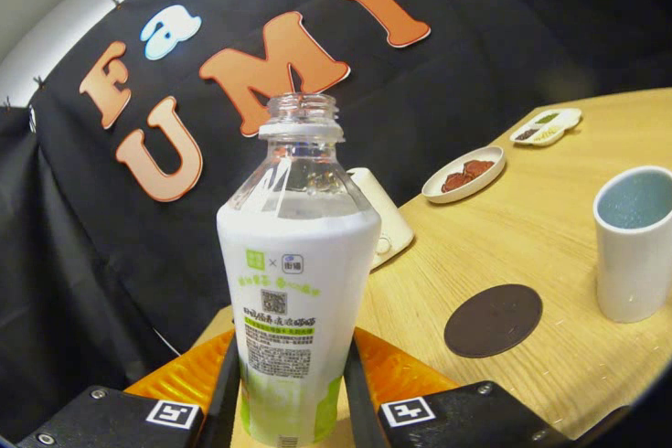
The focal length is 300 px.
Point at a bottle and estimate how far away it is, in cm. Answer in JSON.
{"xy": [294, 293], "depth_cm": 9.0}
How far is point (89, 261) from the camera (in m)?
0.783
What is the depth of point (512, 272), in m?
0.217
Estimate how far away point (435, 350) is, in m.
0.193
